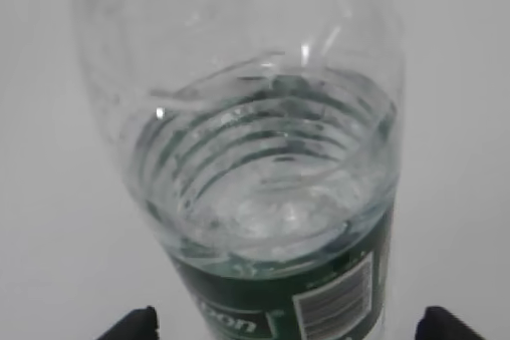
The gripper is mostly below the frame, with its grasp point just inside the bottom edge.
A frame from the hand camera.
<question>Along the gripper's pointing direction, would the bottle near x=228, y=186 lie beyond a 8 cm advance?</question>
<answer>yes</answer>
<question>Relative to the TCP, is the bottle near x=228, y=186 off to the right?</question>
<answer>no</answer>
